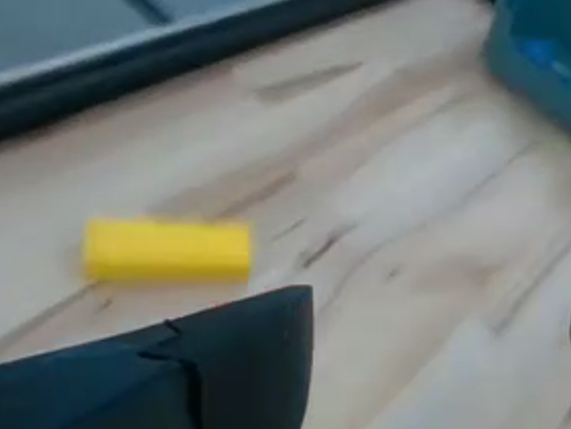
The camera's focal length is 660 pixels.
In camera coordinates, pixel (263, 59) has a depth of 0.454 metres.
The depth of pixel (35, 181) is 0.342 metres.
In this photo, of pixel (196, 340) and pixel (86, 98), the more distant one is pixel (86, 98).
